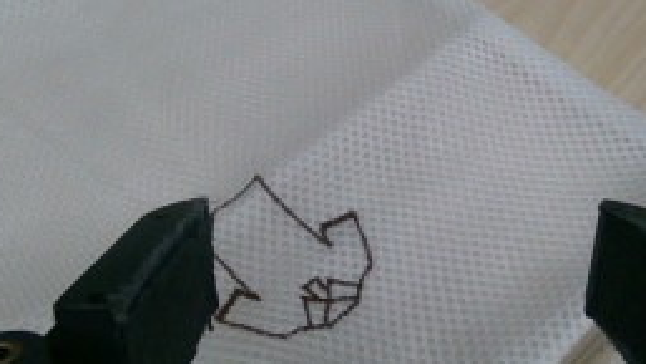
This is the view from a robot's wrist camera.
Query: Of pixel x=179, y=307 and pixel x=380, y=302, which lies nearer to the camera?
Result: Pixel x=179, y=307
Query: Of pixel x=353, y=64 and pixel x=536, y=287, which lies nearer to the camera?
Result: Pixel x=536, y=287
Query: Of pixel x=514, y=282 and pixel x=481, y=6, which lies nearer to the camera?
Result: Pixel x=514, y=282
